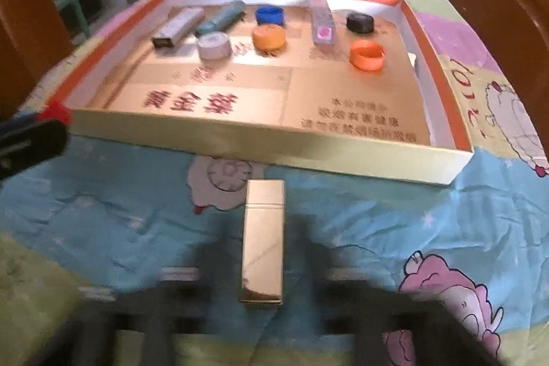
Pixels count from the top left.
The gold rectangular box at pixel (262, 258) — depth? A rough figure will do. 10 cm.
